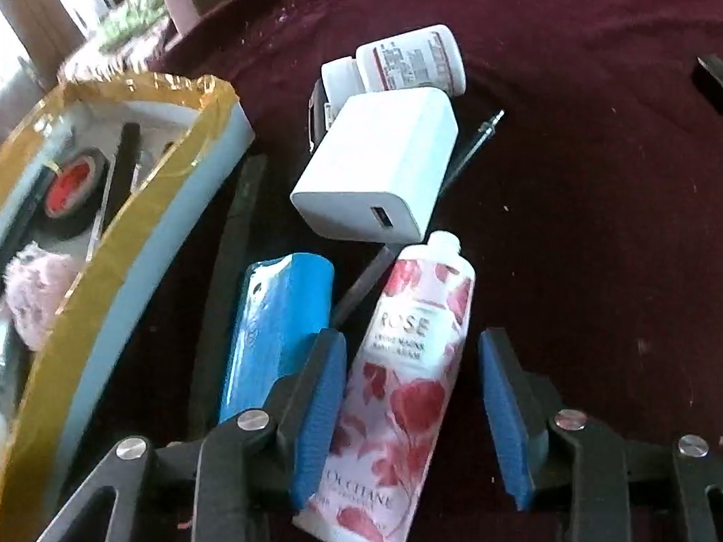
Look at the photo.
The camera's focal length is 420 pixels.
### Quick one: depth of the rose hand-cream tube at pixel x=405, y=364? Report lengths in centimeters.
About 11.3 centimeters

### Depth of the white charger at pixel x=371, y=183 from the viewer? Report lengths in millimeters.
About 131 millimeters

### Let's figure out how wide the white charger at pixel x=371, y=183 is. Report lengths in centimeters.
About 4.7 centimeters

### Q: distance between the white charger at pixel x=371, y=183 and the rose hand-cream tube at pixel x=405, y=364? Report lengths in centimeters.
About 5.6 centimeters

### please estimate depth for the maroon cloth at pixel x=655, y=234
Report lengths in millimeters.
About 133 millimeters

